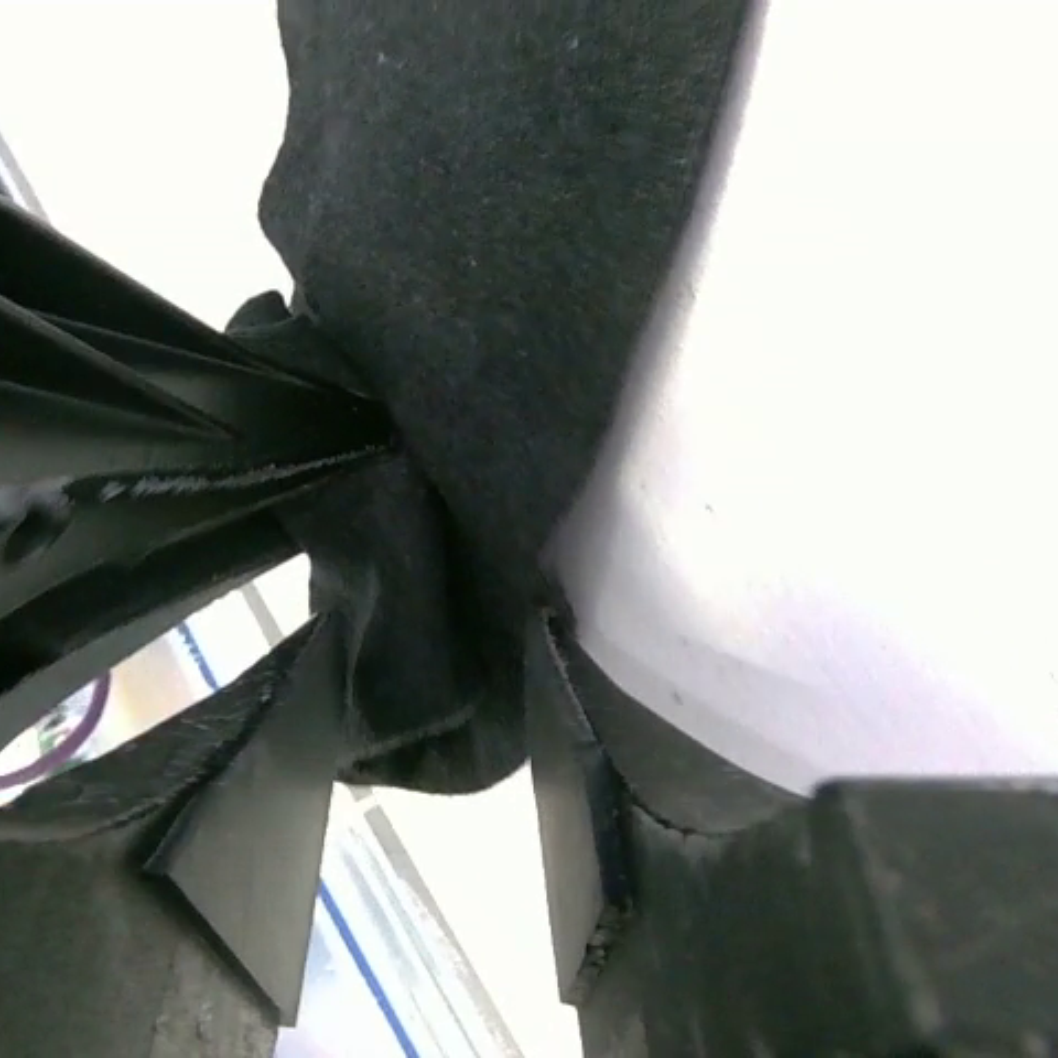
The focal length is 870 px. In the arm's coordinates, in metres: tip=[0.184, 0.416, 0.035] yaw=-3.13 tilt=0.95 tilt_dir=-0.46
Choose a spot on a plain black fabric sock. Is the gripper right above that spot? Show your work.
Plain black fabric sock: pixel (481, 186)
Where the gripper would land: (504, 599)
Offset right in the picture ≈ -0.009 m
Offset up in the picture ≈ 0.069 m
Picture right, in the arm's axes = (cos(yaw), sin(yaw)) = (cos(-3.13), sin(-3.13)) = (-1.000, -0.012)
Picture up, in the arm's axes = (-sin(yaw), cos(yaw)) = (0.012, -1.000)
Move = offset right * picture right + offset up * picture up = -0.009 * (-1.000, -0.012) + 0.069 * (0.012, -1.000) = (0.010, -0.069) m
New position = tip + move = (0.184, 0.416) + (0.010, -0.069) = (0.194, 0.347) m
Length of the move = sqrt(0.010^2 + (-0.069)^2) = 0.070 m
Lined up (within 0.02 m)? 0.070 >= 0.02, so no
